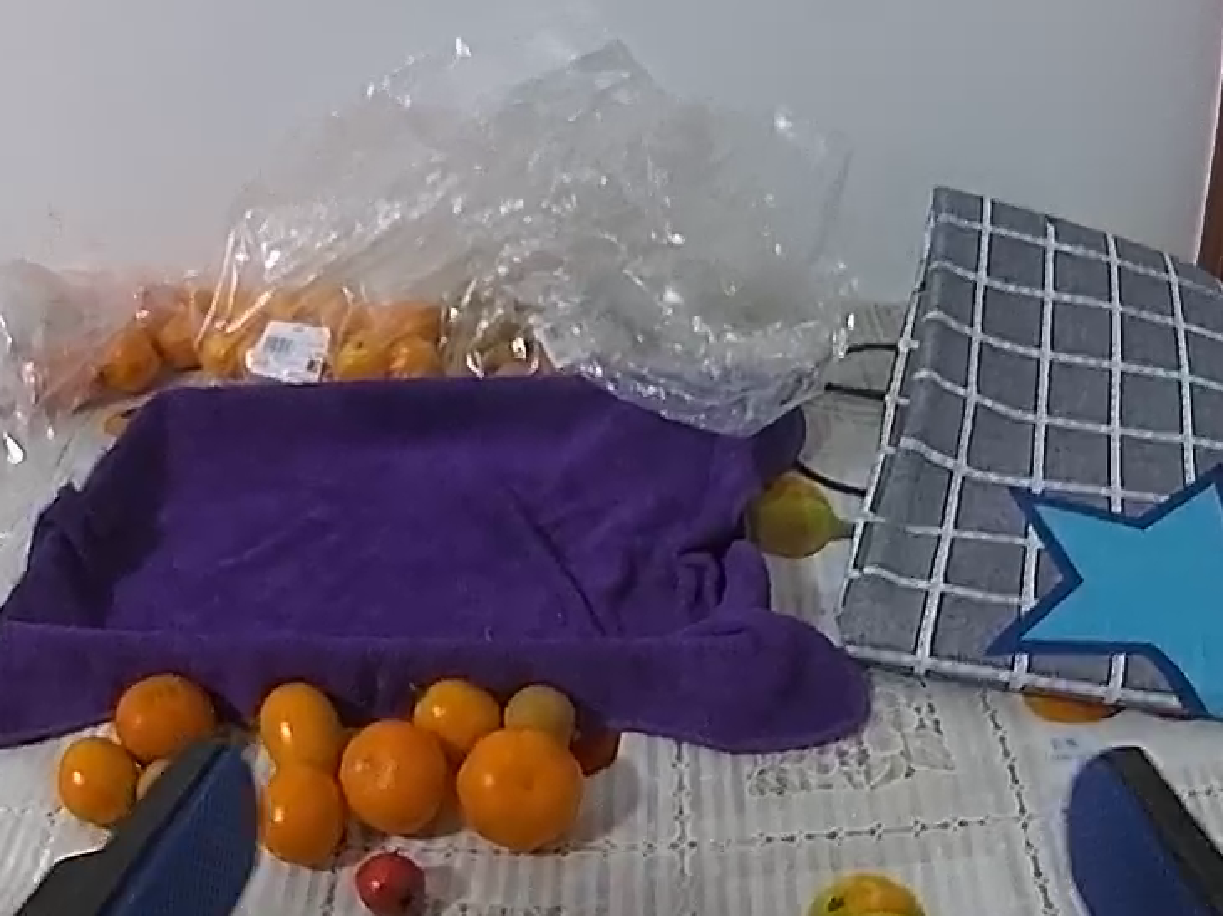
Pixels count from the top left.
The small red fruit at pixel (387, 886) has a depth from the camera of 31.1 cm.
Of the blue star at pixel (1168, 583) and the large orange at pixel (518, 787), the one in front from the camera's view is the large orange.
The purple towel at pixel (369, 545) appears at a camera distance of 48.4 cm.
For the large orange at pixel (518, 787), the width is 4.2 cm.
